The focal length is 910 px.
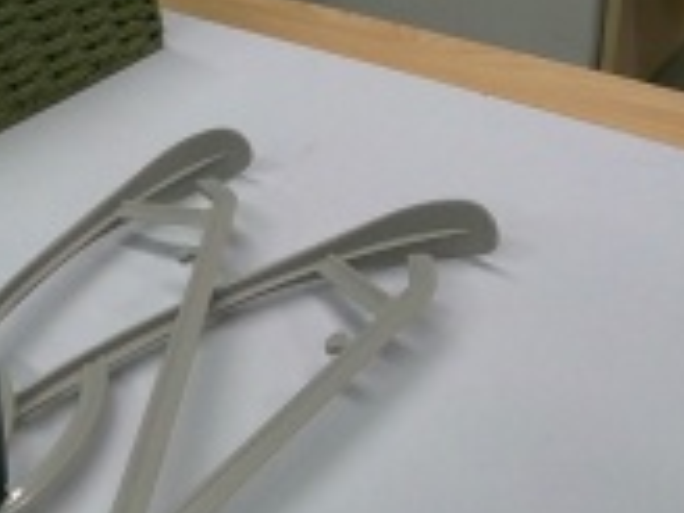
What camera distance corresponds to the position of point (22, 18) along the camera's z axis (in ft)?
1.653

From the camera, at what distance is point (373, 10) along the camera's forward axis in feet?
5.775

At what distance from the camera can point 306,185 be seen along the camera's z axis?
0.446 metres

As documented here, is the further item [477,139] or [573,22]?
[573,22]

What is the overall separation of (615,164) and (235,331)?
0.669ft

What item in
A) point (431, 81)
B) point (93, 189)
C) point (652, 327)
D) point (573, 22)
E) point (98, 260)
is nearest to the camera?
point (652, 327)

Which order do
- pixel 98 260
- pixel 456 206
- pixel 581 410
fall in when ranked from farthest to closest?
1. pixel 98 260
2. pixel 456 206
3. pixel 581 410

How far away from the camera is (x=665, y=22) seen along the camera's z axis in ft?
5.613

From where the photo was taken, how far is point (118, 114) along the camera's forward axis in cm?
52.1

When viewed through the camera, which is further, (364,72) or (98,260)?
(364,72)

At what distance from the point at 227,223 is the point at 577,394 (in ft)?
0.539

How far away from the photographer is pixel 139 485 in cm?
27.8

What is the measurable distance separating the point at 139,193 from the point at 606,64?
1.305m

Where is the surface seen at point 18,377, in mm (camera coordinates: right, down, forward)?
(-126, 47, 352)

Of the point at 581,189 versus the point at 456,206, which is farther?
the point at 581,189

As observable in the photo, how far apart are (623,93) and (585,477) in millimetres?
299

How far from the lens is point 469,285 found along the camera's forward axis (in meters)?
0.376

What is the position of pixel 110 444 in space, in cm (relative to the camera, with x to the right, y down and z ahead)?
(-8.2, 6.7, 32.0)

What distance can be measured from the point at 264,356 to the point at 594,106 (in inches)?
10.68

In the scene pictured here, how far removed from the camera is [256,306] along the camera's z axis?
0.376 metres

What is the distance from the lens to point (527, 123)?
480mm

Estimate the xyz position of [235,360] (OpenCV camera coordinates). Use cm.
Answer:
(-4.1, 4.0, 35.1)

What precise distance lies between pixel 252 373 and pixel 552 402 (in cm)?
11.1
